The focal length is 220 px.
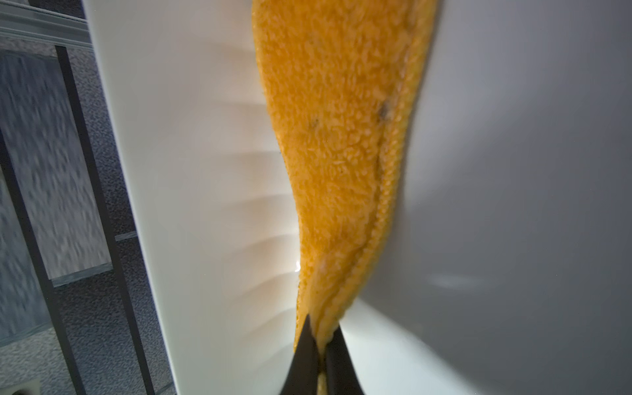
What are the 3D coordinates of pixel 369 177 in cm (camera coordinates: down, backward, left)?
(-0.7, -7.6, -1.7)

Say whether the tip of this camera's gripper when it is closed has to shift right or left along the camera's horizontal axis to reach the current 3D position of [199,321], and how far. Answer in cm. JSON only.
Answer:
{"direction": "left", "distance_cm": 5.5}

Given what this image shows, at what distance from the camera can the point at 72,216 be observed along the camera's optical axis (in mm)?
394

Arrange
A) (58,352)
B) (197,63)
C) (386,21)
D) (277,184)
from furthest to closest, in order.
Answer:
(58,352) → (277,184) → (197,63) → (386,21)

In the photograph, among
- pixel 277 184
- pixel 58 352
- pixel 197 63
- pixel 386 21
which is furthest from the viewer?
pixel 58 352

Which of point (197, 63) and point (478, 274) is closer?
point (478, 274)

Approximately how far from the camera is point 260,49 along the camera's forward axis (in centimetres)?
9.6

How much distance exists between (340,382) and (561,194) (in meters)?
0.069

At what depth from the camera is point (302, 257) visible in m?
0.106

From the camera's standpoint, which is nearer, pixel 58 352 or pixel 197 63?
pixel 197 63

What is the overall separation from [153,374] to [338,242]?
66.3cm

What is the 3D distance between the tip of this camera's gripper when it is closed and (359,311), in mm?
20

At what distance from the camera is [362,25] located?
65 mm

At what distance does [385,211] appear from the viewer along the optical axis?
7.6 centimetres

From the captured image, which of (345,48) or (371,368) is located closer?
(345,48)

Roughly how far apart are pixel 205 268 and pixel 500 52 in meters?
0.120

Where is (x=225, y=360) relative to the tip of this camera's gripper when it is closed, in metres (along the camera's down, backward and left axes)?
(0.024, -0.015, 0.047)

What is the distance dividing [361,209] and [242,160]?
0.195 feet

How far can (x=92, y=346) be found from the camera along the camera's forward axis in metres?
0.425

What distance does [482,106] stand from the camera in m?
0.052

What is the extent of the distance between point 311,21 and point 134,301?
60.4 centimetres

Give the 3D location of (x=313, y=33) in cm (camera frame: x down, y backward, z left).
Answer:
(-5.4, -7.7, 0.2)

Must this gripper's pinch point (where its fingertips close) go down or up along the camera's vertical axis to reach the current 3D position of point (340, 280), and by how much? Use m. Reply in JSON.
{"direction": "up", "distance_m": 0.022}

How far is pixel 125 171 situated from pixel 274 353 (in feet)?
0.366

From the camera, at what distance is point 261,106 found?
104 mm

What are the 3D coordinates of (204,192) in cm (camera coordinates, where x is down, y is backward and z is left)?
(-0.3, -9.5, 4.9)

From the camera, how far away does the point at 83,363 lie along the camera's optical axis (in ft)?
1.372
